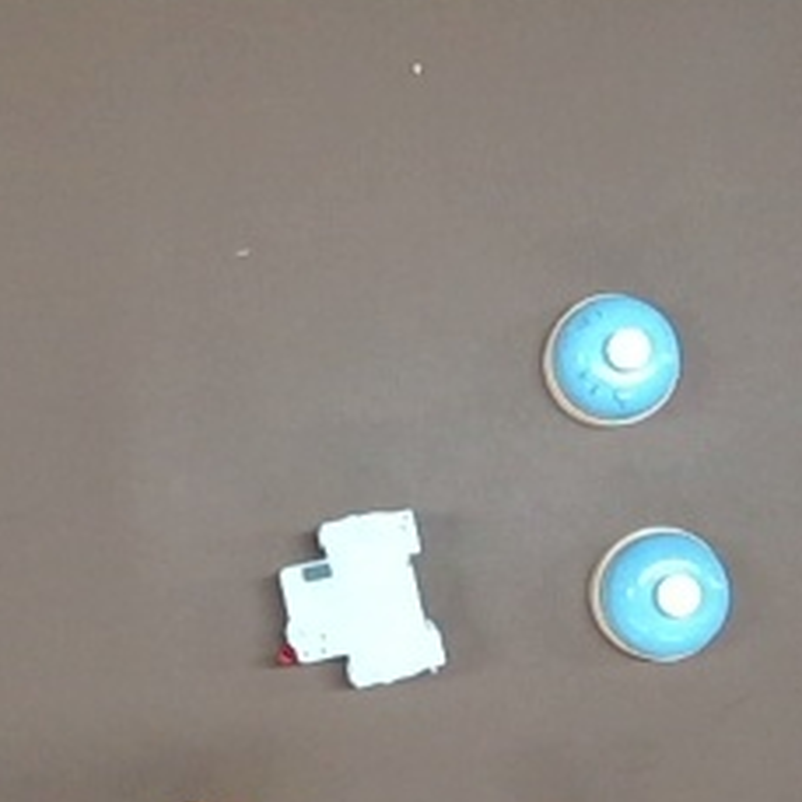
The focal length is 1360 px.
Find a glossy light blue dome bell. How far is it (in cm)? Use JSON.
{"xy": [611, 355], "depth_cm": 63.1}
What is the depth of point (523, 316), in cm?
66.9
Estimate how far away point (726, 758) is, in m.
0.65
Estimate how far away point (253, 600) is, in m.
0.66
